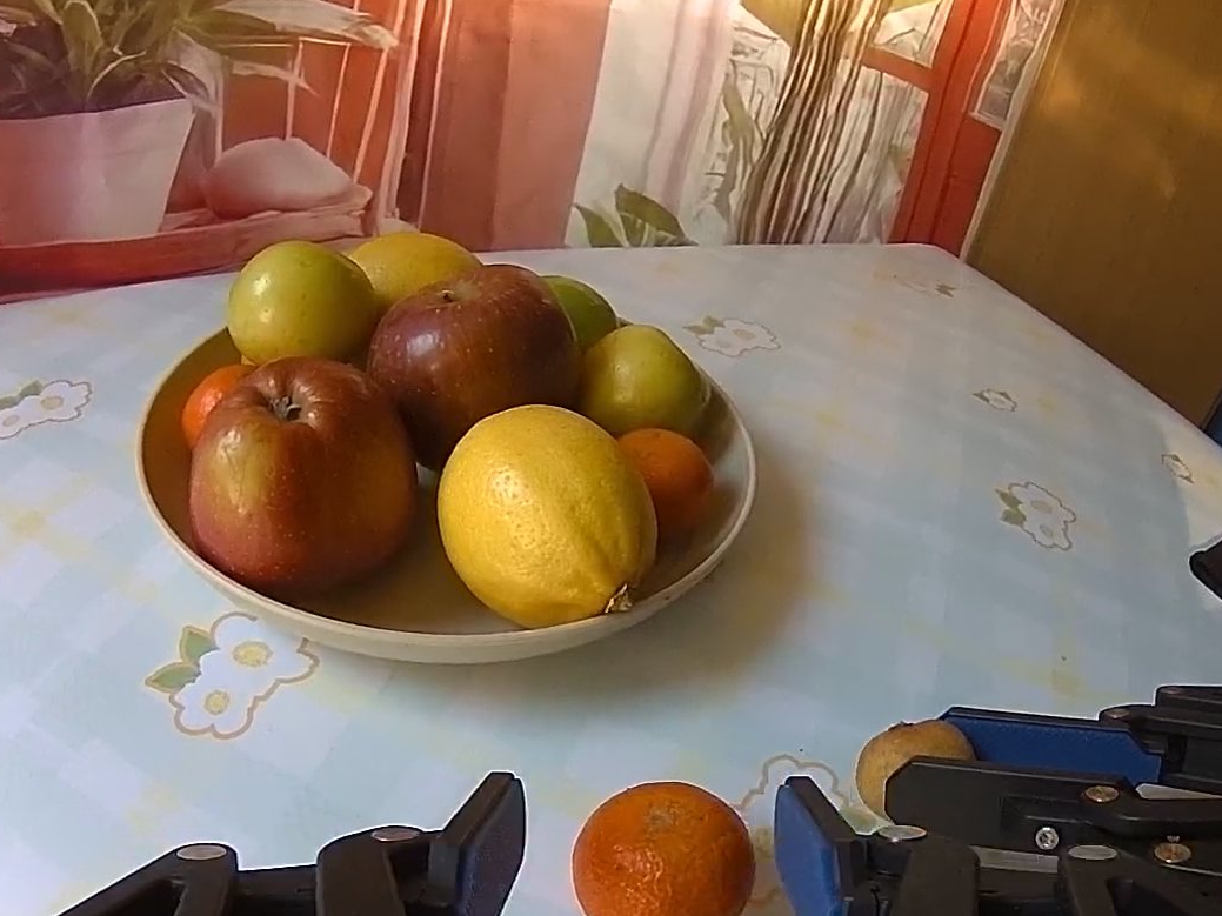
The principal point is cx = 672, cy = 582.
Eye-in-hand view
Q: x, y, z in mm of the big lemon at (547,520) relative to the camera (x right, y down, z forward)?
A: -23, -14, 203
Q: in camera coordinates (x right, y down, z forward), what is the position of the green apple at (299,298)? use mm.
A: -103, -85, 240
